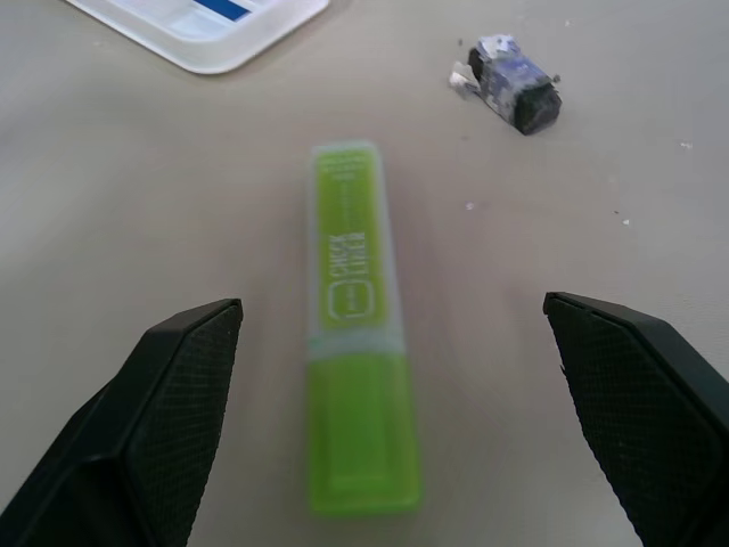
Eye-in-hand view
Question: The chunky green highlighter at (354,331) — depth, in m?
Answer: 0.105

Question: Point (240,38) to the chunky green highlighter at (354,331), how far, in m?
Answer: 0.137

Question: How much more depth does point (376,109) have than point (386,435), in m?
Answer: 0.072

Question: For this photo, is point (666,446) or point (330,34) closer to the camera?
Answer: point (666,446)

